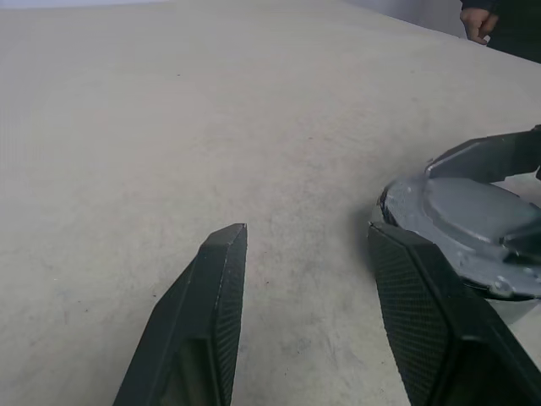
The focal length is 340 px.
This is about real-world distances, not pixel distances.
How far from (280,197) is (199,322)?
0.16m

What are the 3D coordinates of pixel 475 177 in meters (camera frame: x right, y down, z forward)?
(0.117, -0.017, 0.190)

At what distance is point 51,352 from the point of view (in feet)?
0.44

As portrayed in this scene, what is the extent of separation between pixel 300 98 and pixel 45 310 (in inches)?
10.98

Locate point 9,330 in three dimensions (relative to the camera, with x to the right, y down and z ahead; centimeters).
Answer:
(-11.3, 5.3, 13.9)

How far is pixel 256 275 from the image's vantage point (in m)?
0.17

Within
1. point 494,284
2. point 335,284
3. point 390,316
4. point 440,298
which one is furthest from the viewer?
point 335,284

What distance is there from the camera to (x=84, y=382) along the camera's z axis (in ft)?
0.41

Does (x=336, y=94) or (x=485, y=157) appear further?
(x=336, y=94)

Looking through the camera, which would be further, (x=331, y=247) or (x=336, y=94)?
(x=336, y=94)

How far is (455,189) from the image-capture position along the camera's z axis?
17.8 cm

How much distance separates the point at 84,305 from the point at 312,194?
0.481ft

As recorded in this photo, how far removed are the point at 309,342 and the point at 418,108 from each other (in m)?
0.29

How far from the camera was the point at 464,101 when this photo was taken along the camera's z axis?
37.6 centimetres

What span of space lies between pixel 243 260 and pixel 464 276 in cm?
10.3

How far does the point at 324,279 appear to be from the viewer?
6.91 inches

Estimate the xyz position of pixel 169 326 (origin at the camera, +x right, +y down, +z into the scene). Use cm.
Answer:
(-1.9, 2.2, 6.1)

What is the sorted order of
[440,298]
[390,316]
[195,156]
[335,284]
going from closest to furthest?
[440,298]
[390,316]
[335,284]
[195,156]

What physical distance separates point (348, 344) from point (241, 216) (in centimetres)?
9.5

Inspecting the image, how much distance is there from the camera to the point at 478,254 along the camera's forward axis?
14.8cm

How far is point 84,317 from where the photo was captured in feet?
0.48

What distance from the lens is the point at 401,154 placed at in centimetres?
27.6

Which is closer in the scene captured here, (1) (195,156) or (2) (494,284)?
(2) (494,284)
